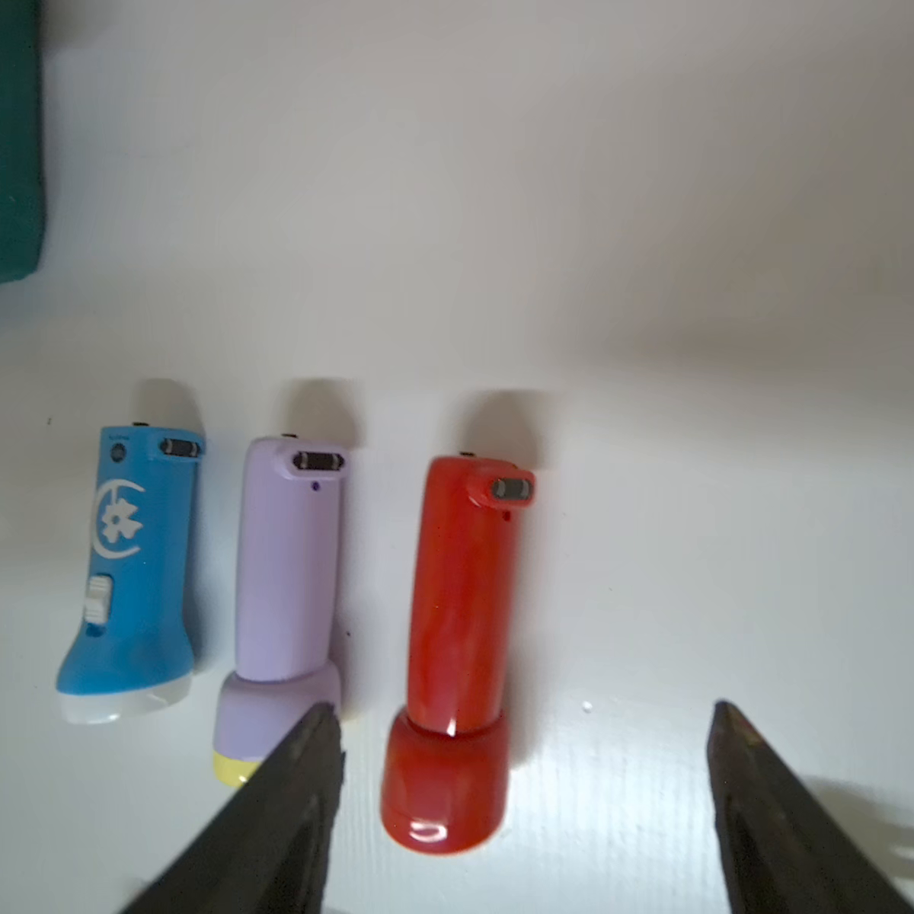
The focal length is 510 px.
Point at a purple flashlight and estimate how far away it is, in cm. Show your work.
Pixel: (286, 570)
Edge pixels: (235, 607), (333, 618)
Size in the image = √((333 - 235)² + (618 - 607)²) = 99 px
True size ≈ 3.7 cm
Depth = focal length × true size / size in the image = 510 × 3.7 / 99 = 19.1 cm
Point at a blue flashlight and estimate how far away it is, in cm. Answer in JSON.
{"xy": [129, 570], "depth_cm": 22.0}
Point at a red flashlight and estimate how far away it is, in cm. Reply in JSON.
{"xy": [461, 602], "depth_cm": 17.7}
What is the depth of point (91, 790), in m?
0.263
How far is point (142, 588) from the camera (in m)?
0.222
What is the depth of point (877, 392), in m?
0.170
